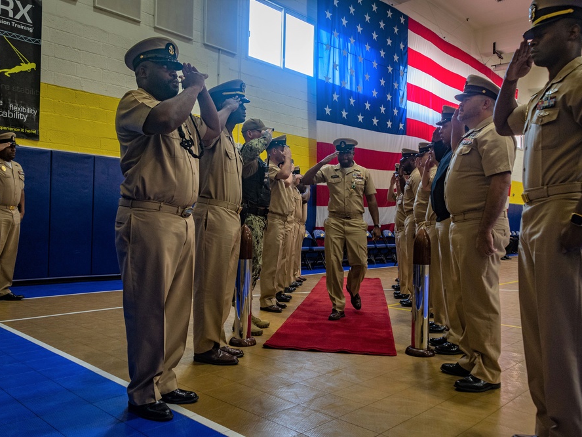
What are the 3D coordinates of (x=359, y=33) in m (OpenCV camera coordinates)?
(1.70, -4.59, 11.65)

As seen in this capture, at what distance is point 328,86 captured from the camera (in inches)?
429

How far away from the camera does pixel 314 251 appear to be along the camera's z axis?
10751 millimetres

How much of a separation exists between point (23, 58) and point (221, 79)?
3.33 meters

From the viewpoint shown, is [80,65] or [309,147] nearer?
[80,65]

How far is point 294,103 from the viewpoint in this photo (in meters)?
10.5

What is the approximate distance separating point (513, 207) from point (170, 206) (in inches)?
733

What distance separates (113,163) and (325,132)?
4.97 m

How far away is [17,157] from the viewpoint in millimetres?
6681

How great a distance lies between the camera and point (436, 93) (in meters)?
14.0

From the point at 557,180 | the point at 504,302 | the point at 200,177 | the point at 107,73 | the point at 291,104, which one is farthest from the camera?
the point at 291,104

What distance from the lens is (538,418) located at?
1.93 metres

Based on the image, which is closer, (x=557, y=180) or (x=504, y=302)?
(x=557, y=180)

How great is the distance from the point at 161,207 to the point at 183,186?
0.17 m

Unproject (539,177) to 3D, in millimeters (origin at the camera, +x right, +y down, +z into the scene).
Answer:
(992, -163, 1862)

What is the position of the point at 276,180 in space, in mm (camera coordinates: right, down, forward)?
(-171, -445, 5468)

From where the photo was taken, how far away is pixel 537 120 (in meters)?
1.89

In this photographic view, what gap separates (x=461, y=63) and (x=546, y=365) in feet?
49.1

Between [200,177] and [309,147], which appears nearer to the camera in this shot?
[200,177]

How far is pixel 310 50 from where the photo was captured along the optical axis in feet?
35.6

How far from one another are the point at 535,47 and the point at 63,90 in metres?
6.92

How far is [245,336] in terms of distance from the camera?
3.79 m

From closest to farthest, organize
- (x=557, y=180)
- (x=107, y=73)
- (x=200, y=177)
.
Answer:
(x=557, y=180)
(x=200, y=177)
(x=107, y=73)
